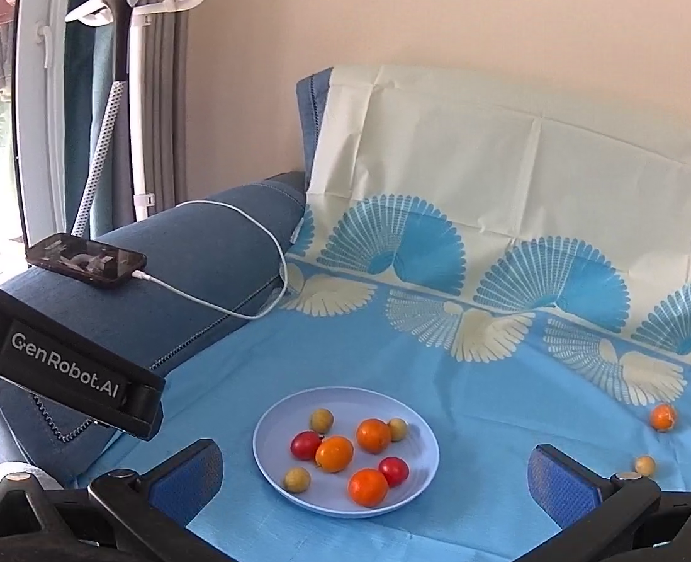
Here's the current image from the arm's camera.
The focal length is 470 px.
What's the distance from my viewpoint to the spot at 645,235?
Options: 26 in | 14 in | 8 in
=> 26 in
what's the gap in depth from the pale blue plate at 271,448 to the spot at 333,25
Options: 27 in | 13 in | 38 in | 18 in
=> 18 in
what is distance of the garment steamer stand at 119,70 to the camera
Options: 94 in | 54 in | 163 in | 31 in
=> 31 in
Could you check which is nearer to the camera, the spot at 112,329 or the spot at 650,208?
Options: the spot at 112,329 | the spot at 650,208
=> the spot at 112,329
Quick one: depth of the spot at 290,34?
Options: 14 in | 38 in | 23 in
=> 38 in
